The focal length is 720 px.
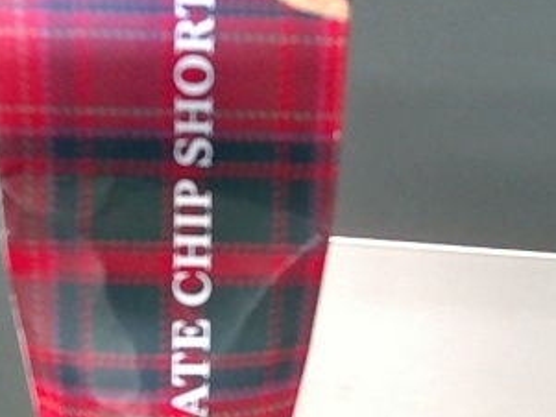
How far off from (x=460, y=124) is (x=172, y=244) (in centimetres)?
44.1

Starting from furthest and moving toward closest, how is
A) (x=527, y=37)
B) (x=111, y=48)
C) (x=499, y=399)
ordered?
(x=499, y=399)
(x=527, y=37)
(x=111, y=48)

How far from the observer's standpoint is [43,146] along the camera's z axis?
0.231 ft

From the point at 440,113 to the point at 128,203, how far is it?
1.437ft

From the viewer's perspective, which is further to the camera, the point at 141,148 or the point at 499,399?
the point at 499,399

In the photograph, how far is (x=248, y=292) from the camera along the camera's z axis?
76 mm

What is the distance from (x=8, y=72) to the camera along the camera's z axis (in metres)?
0.07

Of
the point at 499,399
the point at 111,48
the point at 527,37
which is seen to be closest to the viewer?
the point at 111,48

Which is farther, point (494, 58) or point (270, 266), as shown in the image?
point (494, 58)

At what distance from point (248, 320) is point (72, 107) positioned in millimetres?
28

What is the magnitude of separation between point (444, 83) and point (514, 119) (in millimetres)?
53

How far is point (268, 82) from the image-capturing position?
0.07m

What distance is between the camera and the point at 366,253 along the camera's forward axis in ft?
1.68

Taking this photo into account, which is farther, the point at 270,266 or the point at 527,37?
the point at 527,37

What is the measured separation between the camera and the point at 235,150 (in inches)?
2.89

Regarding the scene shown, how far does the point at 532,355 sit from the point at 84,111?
1.744 ft

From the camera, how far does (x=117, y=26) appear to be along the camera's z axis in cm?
7.0

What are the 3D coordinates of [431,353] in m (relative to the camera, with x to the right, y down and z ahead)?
(0.116, 0.111, 0.542)

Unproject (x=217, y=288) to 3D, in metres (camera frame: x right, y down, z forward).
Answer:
(-0.007, 0.009, 0.075)

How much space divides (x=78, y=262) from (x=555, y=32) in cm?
45.8

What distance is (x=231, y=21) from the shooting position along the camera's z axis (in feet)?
0.23

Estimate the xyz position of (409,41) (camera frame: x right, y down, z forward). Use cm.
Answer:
(8.3, -10.5, 47.4)

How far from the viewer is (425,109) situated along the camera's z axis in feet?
1.60
